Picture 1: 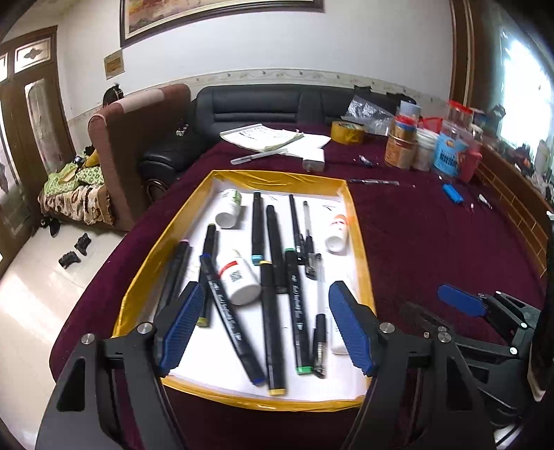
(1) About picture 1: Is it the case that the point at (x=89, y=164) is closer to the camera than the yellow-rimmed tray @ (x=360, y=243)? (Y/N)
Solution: N
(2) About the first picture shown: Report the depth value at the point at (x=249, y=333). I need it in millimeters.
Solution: 186 mm
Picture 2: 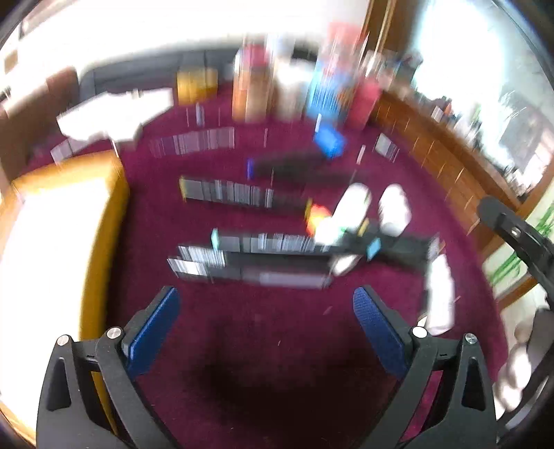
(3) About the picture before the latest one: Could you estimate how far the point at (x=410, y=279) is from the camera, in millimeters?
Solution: 236 mm
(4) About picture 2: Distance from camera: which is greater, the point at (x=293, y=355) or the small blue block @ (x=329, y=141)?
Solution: the small blue block @ (x=329, y=141)
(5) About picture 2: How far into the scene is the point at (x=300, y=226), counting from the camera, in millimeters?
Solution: 213 mm
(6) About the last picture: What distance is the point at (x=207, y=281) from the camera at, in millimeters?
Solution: 165 mm
